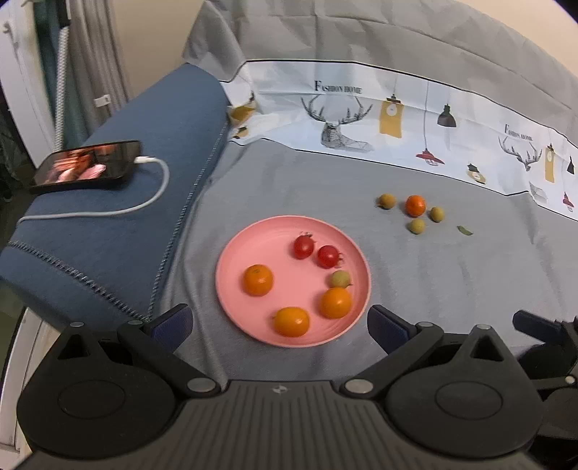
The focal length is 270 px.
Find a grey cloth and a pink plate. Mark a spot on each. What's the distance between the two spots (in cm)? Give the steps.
Grey cloth: at (456, 281), depth ≈ 36.1 cm
Pink plate: at (266, 242), depth ≈ 39.4 cm
Offset in the image plane ≈ 30.8 cm
Depth offset = 39.4 − 36.1 = 3.3 cm
Total distance = √(offset in the image plane² + depth offset²) = √(30.8² + 3.3²) = 31.0 cm
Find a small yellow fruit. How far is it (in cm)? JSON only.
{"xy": [416, 226], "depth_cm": 42.2}
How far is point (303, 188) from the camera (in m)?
0.489
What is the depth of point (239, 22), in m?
0.495
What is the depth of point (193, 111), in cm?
43.0
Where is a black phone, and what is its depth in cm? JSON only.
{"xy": [103, 165], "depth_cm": 25.3}
